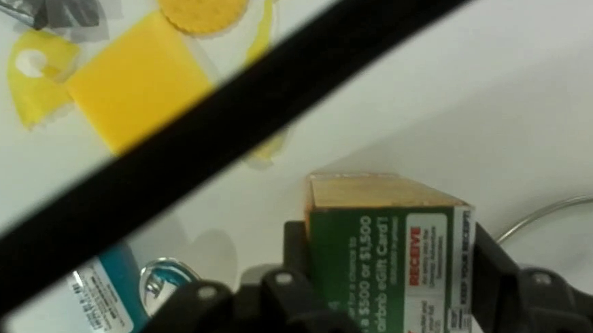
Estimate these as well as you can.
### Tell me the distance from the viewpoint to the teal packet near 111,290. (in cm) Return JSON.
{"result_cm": 24.4}

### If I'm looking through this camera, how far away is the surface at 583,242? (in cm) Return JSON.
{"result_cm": 26.6}

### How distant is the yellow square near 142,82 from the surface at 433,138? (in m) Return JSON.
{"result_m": 0.156}

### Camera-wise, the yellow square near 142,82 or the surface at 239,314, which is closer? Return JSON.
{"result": "surface at 239,314"}

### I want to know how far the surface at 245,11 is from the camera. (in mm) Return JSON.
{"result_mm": 263}

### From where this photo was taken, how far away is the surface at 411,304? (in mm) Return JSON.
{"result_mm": 148}

